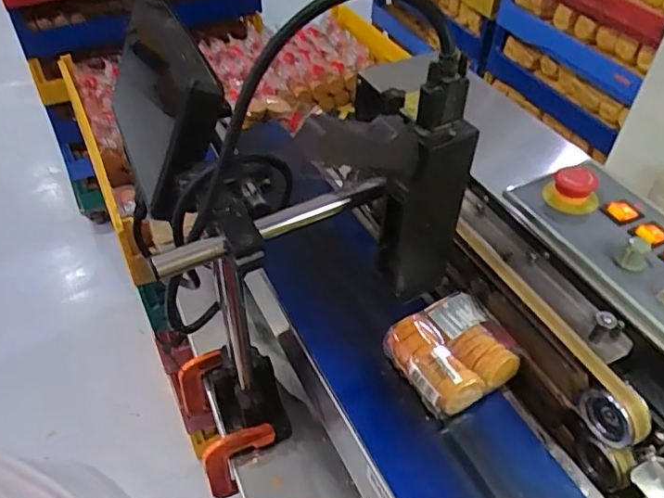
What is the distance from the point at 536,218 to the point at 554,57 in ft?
4.52

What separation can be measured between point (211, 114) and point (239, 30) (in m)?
1.49

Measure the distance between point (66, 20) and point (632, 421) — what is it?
6.347ft

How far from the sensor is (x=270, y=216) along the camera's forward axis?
43.3 centimetres

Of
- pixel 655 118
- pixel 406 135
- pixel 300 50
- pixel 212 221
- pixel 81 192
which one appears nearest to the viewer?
pixel 406 135

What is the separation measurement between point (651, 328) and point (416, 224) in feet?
0.67

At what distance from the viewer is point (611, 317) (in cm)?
45.1

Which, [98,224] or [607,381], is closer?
[607,381]

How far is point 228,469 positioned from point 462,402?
0.29m

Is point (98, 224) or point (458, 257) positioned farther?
point (98, 224)

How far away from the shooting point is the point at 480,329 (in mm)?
500

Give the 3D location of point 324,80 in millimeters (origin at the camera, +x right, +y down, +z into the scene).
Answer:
(-22, -420, 1437)

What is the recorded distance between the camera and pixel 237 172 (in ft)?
1.51

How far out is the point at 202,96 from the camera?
1.467 feet

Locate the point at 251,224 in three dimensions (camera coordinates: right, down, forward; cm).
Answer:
(-6.1, -1.8, 41.9)

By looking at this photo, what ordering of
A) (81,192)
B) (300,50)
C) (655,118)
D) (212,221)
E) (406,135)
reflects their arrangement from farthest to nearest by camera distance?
(81,192)
(300,50)
(655,118)
(212,221)
(406,135)

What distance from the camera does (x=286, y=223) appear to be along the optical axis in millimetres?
437

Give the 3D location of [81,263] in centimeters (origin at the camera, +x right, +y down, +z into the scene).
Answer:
(-97.9, 5.8, 213.3)

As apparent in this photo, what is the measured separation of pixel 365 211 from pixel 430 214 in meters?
0.28

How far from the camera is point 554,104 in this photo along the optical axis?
1.73 m

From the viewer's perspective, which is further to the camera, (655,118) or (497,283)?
(655,118)

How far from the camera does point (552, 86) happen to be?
1.71 m

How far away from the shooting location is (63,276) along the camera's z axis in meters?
2.13
